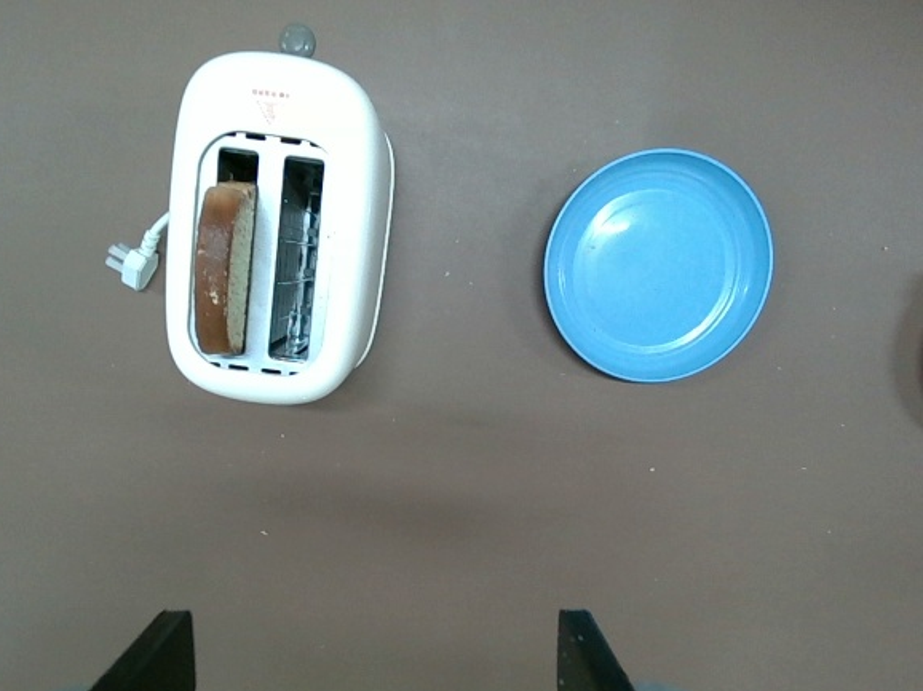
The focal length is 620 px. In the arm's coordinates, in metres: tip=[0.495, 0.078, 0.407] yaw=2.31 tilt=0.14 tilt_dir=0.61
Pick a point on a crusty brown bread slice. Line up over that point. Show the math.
Crusty brown bread slice: at (229, 203)
Spot straight below the gripper: (413, 356)
Offset right in the picture ≈ -0.097 m
Offset up in the picture ≈ 0.124 m
Picture right, in the arm's axes = (cos(yaw), sin(yaw)) = (cos(2.31), sin(2.31)) = (-0.674, 0.739)
Picture up, in the arm's axes = (-sin(yaw), cos(yaw)) = (-0.739, -0.674)
Move = offset right × picture right + offset up × picture up = -0.097 × (-0.674, 0.739) + 0.124 × (-0.739, -0.674) = (-0.026, -0.155) m
Goal = tip + move = (0.495, 0.078) + (-0.026, -0.155) = (0.469, -0.077) m
Length of the move = √((-0.026)² + (-0.155)²) = 0.157 m
Already lined up (within 0.02 m)? 0.157 ≥ 0.02, so no
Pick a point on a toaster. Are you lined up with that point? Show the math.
Toaster: at (281, 128)
Spot straight below the gripper: (413, 356)
Offset right in the picture ≈ -0.074 m
Offset up in the picture ≈ 0.171 m
Picture right, in the arm's axes = (cos(yaw), sin(yaw)) = (cos(2.31), sin(2.31)) = (-0.674, 0.739)
Picture up, in the arm's axes = (-sin(yaw), cos(yaw)) = (-0.739, -0.674)
Move = offset right × picture right + offset up × picture up = -0.074 × (-0.674, 0.739) + 0.171 × (-0.739, -0.674) = (-0.076, -0.170) m
Goal = tip + move = (0.495, 0.078) + (-0.076, -0.170) = (0.419, -0.092) m
Length of the move = √((-0.076)² + (-0.170)²) = 0.186 m
Lined up (within 0.02 m)? 0.186 ≥ 0.02, so no
